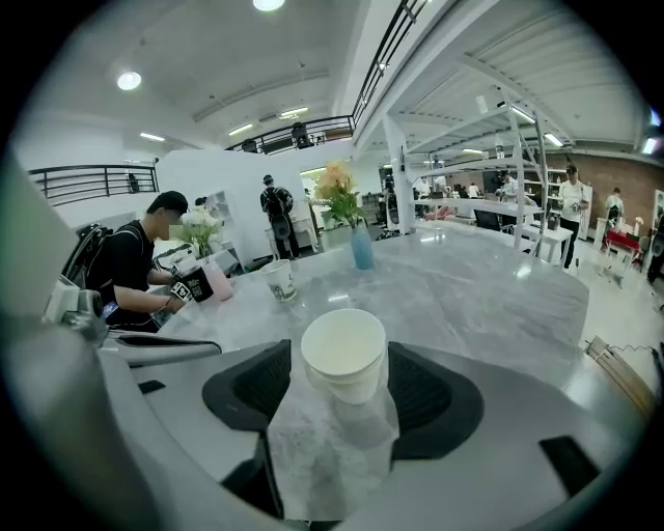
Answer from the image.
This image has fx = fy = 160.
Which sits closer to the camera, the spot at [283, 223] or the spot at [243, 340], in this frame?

The spot at [243, 340] is closer.

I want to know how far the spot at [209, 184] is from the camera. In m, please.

About 2.68 metres from the camera.

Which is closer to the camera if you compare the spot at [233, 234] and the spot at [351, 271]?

The spot at [351, 271] sits closer.

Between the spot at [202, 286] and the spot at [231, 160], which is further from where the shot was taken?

It would be the spot at [231, 160].

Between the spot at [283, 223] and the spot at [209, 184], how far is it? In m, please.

About 2.12 metres, straight-line.

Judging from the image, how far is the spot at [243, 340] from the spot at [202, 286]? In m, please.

About 0.38 metres apart.

